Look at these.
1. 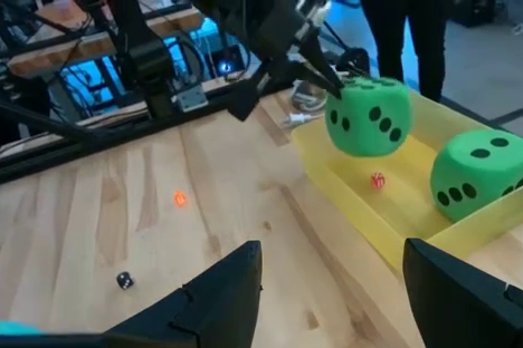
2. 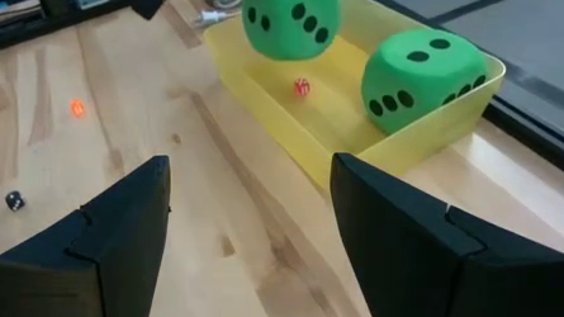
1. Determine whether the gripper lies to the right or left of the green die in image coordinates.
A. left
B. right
A
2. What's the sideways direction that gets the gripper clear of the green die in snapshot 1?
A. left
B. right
A
